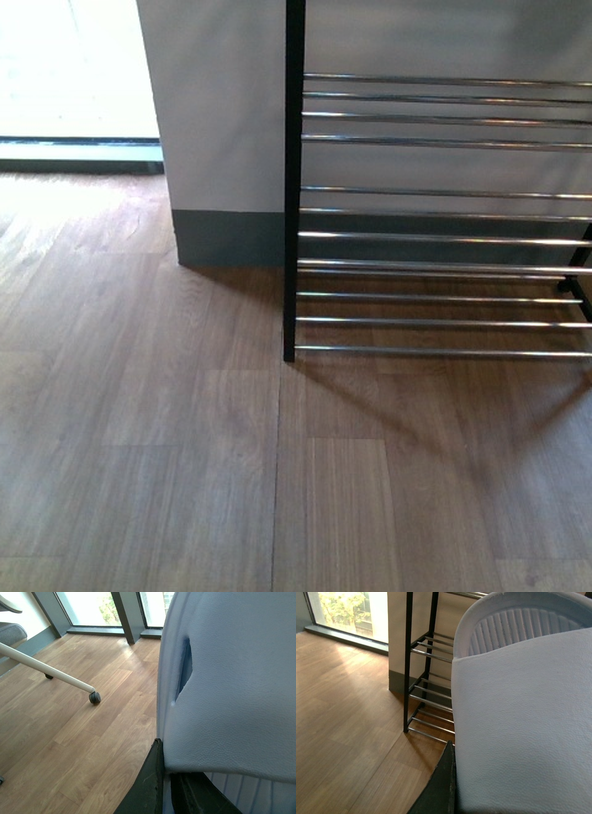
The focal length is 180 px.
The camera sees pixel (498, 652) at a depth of 81 mm.
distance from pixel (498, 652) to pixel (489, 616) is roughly 32 mm
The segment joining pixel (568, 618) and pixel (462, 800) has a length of 99 mm.
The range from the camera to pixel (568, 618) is 92 mm.
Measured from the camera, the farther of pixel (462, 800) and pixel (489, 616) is pixel (489, 616).
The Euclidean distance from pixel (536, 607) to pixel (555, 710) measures 63 mm.
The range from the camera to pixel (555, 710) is 61 mm.
